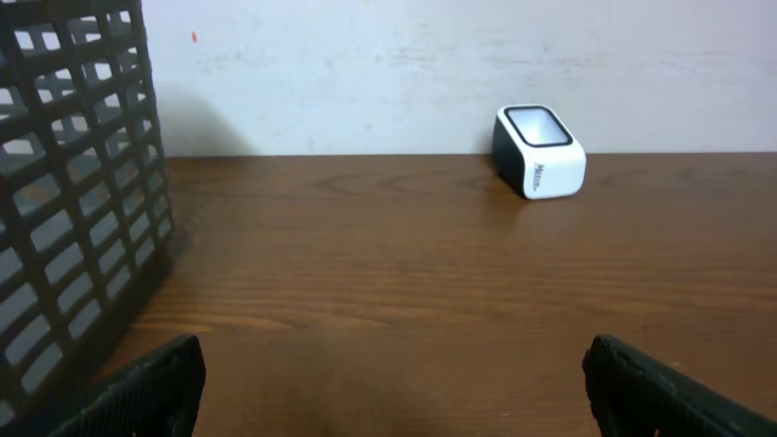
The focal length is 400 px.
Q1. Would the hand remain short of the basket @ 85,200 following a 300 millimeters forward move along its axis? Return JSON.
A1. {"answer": false}

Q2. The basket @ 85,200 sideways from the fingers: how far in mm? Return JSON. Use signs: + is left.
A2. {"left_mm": 187}

